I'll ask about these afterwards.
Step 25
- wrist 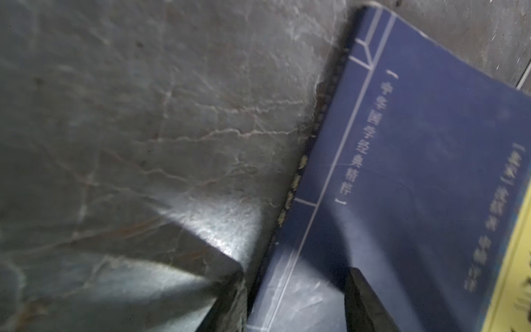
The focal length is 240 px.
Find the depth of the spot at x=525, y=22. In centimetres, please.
It's about 17.4 centimetres away.
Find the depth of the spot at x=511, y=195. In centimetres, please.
Looks like 8.8 centimetres.
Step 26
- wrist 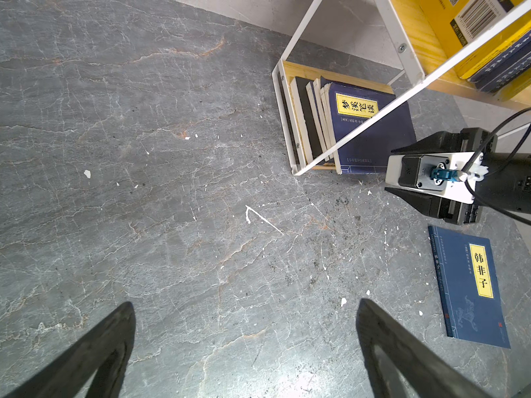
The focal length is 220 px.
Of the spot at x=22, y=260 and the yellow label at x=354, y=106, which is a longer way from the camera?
It's the yellow label at x=354, y=106.
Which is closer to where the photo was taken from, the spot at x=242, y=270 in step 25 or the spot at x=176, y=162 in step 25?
the spot at x=176, y=162 in step 25
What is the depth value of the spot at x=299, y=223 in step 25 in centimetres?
I'd say 9.2 centimetres.
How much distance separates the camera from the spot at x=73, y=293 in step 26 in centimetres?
Looks like 21.2 centimetres.
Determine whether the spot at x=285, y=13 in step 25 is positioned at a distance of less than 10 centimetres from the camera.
Yes.
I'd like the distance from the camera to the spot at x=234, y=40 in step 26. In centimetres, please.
41.6 centimetres, roughly.
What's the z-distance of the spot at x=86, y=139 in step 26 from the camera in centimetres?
It's about 25.5 centimetres away.
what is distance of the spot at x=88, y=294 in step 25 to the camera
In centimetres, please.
Maybe 7.1 centimetres.
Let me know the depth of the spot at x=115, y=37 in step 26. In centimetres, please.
Looks like 31.0 centimetres.
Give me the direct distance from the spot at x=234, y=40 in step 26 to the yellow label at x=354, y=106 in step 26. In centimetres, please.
Straight line: 25.4 centimetres.
